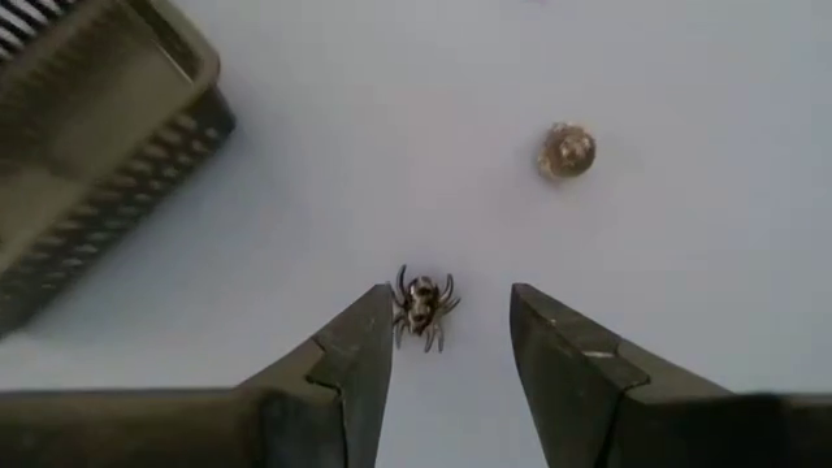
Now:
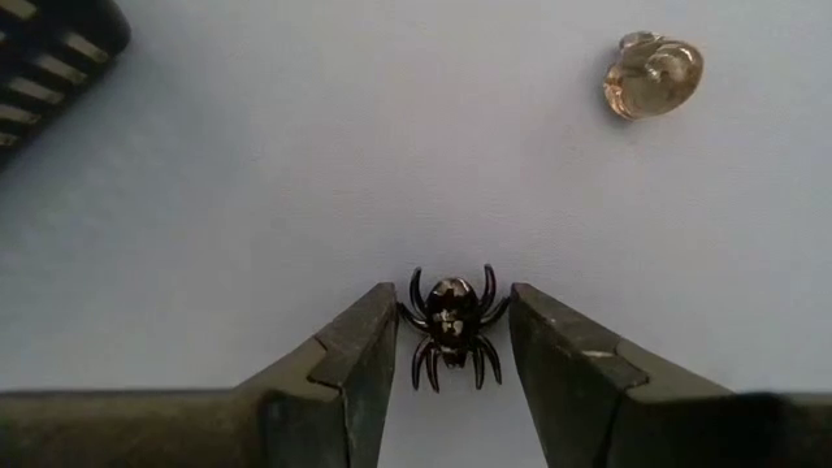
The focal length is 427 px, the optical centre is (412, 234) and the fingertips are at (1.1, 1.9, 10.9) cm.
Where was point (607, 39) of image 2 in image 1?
[542, 124]
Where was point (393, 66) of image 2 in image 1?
[402, 140]
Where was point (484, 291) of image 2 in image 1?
[445, 288]
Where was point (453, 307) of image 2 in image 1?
[423, 296]
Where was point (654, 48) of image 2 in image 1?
[564, 136]
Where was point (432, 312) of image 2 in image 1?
[409, 297]
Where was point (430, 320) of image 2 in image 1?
[407, 302]
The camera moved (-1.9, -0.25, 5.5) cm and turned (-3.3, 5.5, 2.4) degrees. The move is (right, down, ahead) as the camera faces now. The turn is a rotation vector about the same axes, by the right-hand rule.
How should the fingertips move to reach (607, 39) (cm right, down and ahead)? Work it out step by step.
Same point in image 1: (542, 124)
Lens distortion: small
Corrected for the turn = (542, 124) rotated by (3.3, -5.5, -2.4) degrees = (495, 96)
Shift in x = 495 − 607 = -112 px
Pixels from centre = 495 − 412 = 83 px
Depth = (focal length × move right − pixels from centre × move ahead) / shift = (427 × (-1.9) − 83 × 5.5) / (-112) = (-811.3 − 456.5) / (-112) = -1267.8 / (-112) = 11.3 cm
Right of the camera = (x − centre x) × depth / focal length = (607 − 412) × 11.3 / 427 = 5.2 cm
Down from the camera = (y − centre y) × depth / focal length = (39 − 234) × 11.3 / 427 = -5.2 cm
Offset = (right, down, depth) − fingertips = (5.2, -5.2, 11.3) − (1.1, 1.9, 10.9) = (4.1, -7.1, 0.4) cm
Is that point where the fingertips would close? no
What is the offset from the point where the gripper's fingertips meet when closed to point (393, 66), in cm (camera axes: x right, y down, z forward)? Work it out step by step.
Same point in image 1: (402, 140)
Lens distortion: small
Corrected for the turn = (402, 140) rotated by (3.3, -5.5, -2.4) degrees = (356, 114)
Shift in y = 114 − 66 = 48 px
Pixels from centre = 114 − 234 = -120 px
Depth = (focal length × move down − pixels from centre × move ahead) / shift = (427 × (-0.25) − (-120) × 5.5) / 48 = (-106.75 − (-660)) / 48 = 553.25 / 48 = 11.5 cm
Right of the camera = (x − centre x) × depth / focal length = (393 − 412) × 11.5 / 427 = -0.5 cm
Down from the camera = (y − centre y) × depth / focal length = (66 − 234) × 11.5 / 427 = -4.5 cm
Offset = (right, down, depth) − fingertips = (-0.5, -4.5, 11.5) − (1.1, 1.9, 10.9) = (-1.6, -6.4, 0.6) cm
Is that point where the fingertips would close? no
